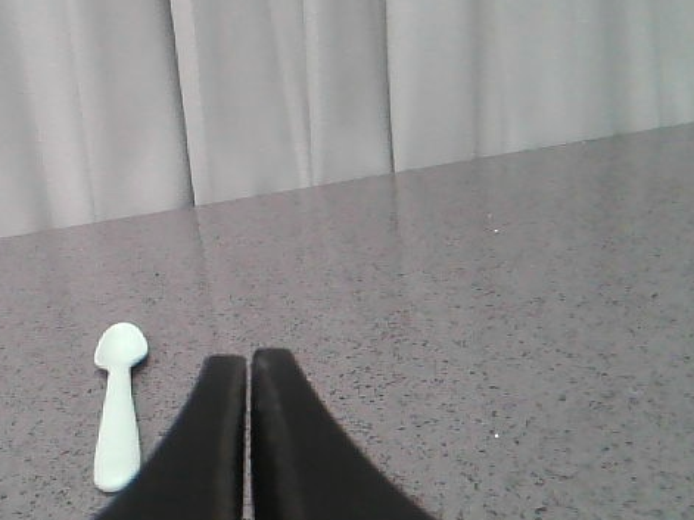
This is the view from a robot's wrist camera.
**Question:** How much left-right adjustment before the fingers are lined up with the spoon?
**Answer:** My estimate is 7.0 centimetres to the left.

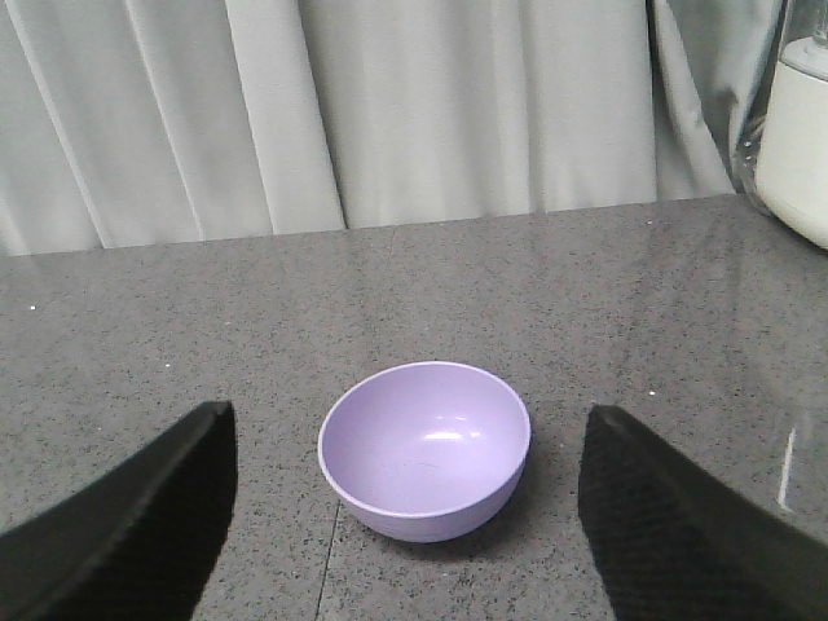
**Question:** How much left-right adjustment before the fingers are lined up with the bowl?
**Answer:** My estimate is 1.0 centimetres to the right.

